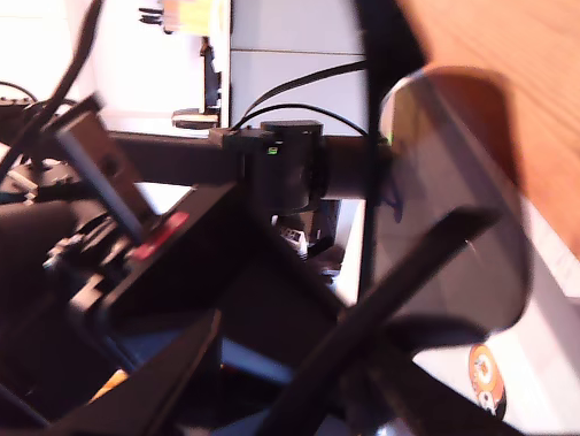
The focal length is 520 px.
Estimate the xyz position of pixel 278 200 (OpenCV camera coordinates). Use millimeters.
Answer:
(-10, -16, 469)

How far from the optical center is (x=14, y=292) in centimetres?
20.4

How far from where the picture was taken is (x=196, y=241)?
15.4cm

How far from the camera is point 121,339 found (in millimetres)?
143

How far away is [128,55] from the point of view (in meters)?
3.35

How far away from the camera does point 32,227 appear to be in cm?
21.3

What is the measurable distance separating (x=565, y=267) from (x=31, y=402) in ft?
0.85

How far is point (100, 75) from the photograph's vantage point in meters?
3.36

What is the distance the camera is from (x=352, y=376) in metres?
0.11

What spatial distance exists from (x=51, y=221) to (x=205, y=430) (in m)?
0.14

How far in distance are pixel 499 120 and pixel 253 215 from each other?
0.778 ft

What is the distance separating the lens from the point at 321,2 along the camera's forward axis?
2697 mm

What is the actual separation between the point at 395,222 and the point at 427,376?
0.42 metres

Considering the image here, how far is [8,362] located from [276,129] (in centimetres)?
31.1

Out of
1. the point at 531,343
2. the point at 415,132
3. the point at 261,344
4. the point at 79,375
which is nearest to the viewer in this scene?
the point at 261,344

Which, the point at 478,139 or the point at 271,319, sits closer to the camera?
the point at 271,319

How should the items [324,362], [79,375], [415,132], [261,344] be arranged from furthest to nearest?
[415,132], [79,375], [261,344], [324,362]

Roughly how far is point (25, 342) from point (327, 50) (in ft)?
9.28

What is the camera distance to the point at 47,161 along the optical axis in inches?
10.68

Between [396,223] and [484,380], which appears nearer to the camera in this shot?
[484,380]

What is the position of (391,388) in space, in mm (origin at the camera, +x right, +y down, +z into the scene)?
(18, 30, 92)

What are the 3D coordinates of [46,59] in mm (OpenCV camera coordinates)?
(-1489, -969, 3140)

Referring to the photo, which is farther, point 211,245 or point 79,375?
point 79,375
